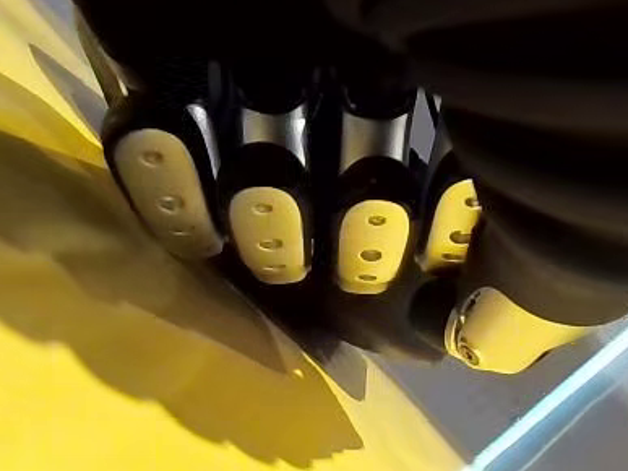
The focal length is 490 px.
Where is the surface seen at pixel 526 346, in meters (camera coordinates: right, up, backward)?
(0.042, -0.022, -0.091)

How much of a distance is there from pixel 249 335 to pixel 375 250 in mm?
41

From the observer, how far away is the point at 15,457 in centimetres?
4.9

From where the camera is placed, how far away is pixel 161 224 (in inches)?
4.07

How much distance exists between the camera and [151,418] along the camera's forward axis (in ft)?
0.222

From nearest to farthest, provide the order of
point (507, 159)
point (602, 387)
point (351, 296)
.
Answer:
1. point (507, 159)
2. point (351, 296)
3. point (602, 387)

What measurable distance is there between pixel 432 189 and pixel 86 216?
0.224 ft

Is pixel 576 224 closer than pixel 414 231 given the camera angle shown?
Yes

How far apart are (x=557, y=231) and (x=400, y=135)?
0.036m

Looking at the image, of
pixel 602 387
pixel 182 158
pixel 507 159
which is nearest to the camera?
pixel 507 159

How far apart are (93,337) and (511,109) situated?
2.58 inches

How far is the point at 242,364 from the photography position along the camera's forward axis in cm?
10.4

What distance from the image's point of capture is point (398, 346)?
0.482 feet

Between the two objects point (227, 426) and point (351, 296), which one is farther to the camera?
point (351, 296)

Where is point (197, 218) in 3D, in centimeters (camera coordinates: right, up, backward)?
(-2.3, 0.3, -10.2)

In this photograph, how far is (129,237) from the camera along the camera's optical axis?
0.108 metres

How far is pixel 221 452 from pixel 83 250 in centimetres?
4.3

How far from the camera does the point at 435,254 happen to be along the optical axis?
0.324 ft

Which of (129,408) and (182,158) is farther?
(182,158)

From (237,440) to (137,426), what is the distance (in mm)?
20

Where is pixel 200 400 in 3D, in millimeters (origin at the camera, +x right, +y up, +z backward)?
(-19, -28, -81)

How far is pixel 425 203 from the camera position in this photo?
0.092 m

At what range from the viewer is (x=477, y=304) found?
0.093 meters
